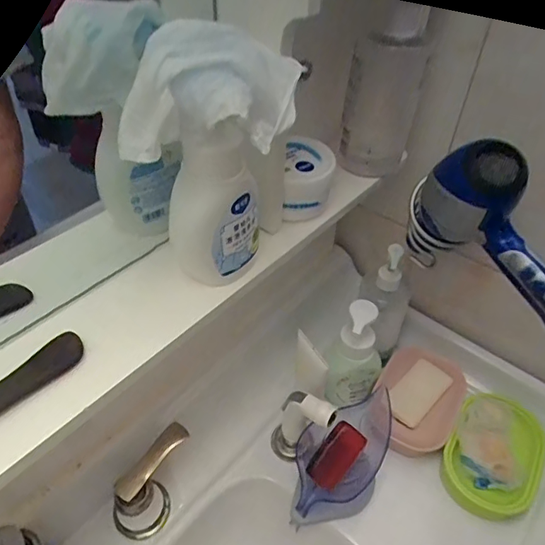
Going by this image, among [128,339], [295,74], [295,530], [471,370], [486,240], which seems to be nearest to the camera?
[295,74]

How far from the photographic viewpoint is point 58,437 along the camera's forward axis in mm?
307

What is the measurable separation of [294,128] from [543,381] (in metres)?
0.475

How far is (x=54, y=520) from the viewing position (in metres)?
0.510

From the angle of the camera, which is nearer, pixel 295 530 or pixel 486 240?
pixel 486 240

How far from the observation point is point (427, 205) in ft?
1.623

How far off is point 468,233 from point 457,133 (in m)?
0.167

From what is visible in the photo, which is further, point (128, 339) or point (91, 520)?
point (91, 520)

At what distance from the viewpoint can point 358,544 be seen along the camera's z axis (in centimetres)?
54.7

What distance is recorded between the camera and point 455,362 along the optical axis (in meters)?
0.663

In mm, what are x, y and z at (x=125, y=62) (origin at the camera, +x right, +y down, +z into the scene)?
(-105, -150, 332)

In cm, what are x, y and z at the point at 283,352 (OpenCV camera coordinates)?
(1.6, 11.7, 68.0)

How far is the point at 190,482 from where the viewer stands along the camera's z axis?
0.574m

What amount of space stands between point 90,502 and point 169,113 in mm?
453

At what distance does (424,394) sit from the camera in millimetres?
652

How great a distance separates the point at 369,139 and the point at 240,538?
0.528 metres

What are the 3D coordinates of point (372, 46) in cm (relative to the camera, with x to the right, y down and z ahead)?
(10.0, -22.4, 46.4)

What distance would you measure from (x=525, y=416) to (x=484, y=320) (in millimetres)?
143

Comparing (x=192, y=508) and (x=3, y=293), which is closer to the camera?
(x=3, y=293)

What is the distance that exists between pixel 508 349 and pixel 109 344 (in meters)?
0.599

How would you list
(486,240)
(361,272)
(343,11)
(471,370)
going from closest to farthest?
1. (343,11)
2. (486,240)
3. (471,370)
4. (361,272)

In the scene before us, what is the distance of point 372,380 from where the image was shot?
0.623 meters

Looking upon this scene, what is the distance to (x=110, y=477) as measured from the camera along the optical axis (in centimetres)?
53.8
